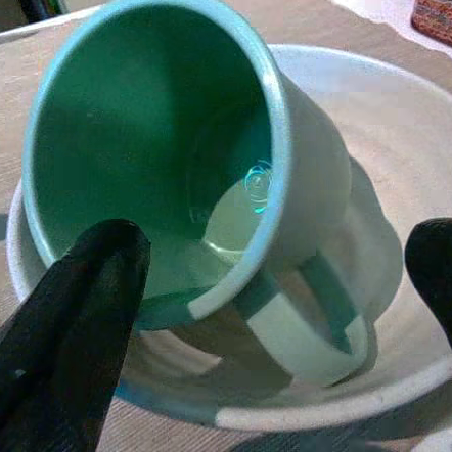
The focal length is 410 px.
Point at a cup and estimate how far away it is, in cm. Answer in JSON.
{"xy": [170, 125], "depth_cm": 15.7}
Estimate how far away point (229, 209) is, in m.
0.165
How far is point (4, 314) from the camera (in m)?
0.173
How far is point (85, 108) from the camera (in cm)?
12.7
